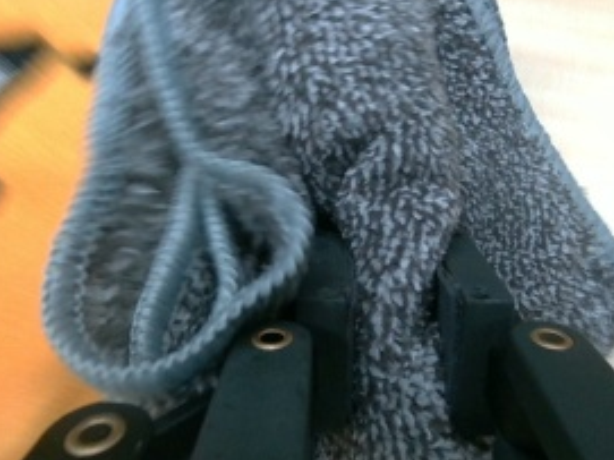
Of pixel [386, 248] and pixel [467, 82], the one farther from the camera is pixel [467, 82].
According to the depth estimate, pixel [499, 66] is 0.115 meters from the camera.
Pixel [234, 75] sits 0.092 meters from the camera.
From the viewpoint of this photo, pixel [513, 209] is 0.109 meters away.
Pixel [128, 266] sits 0.092 meters from the camera.
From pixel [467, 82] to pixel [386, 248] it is 0.054 meters.
